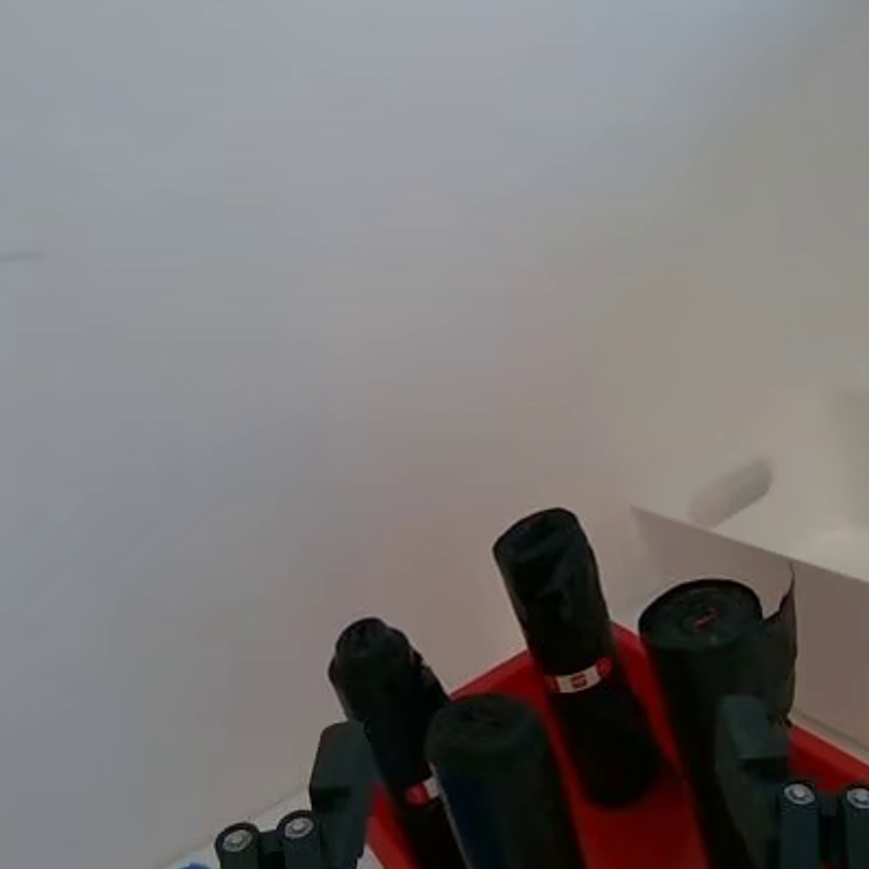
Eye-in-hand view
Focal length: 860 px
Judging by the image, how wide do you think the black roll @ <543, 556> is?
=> Probably around 3.7 centimeters.
